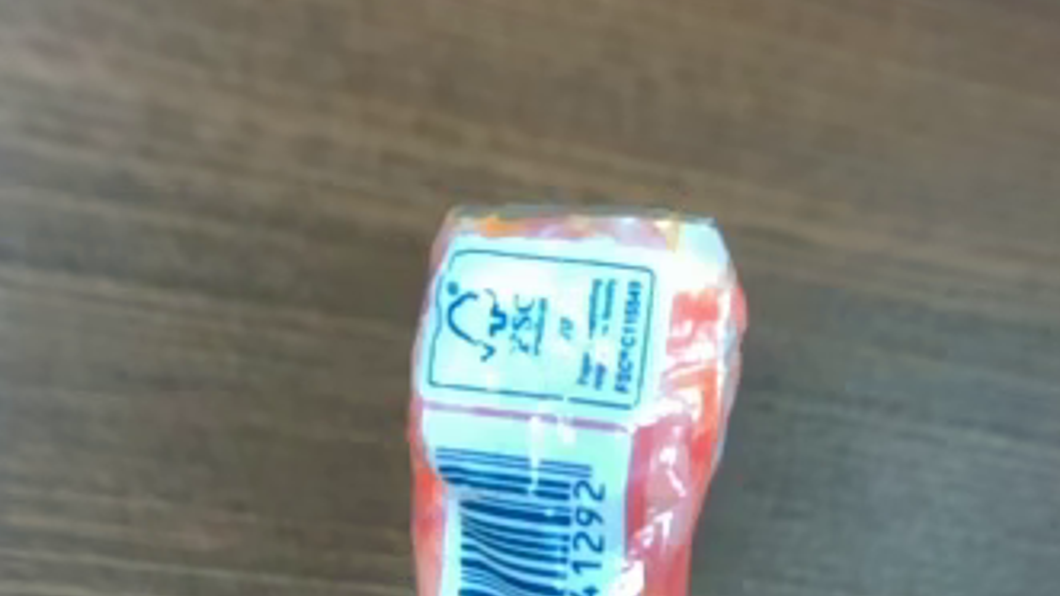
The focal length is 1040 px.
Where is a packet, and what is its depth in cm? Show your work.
Pixel: (584, 306)
Edges: (415, 549), (682, 587)
Size in the image = sqrt((682 - 415)^2 + (587 - 549)^2) = 270 px
True size: about 2.2 cm
Distance from the camera = focal length * true size / size in the image = 1040 * 2.2 / 270 = 8.5 cm
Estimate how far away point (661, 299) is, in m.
0.08
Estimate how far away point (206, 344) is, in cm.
15.2
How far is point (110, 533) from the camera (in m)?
0.15
